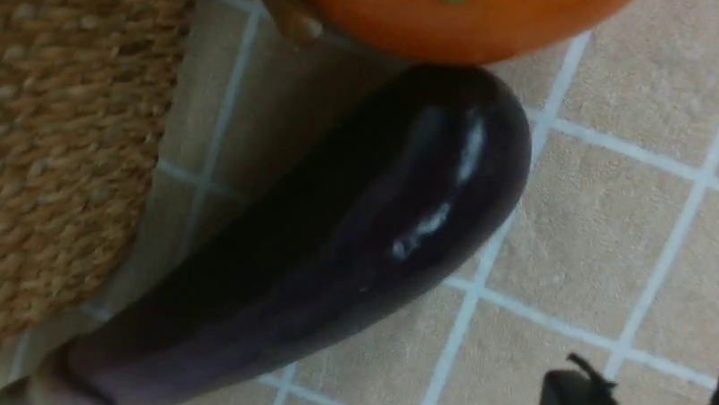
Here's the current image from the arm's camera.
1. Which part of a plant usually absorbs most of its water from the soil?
The roots absorb most of a plant's water from the soil.
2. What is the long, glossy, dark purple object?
It is an eggplant.
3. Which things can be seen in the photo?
An eggplant, a woven item, a rounded orange object, and a small dark object at the bottom edge.
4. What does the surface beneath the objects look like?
It is a beige surface with a grid of pale lines, like a checked cloth or tiles.
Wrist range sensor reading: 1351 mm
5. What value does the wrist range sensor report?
1351 mm
6. Is the distance from the camera to the spot at (492, 42) greater than the distance to the spot at (690, 22)?
No.
7. Of the spot at (326, 95) and the eggplant at (311, 252), which one is farther from the camera?
The spot at (326, 95).
8. How far from the camera would you say the spot at (646, 215) is?
8.0 inches.
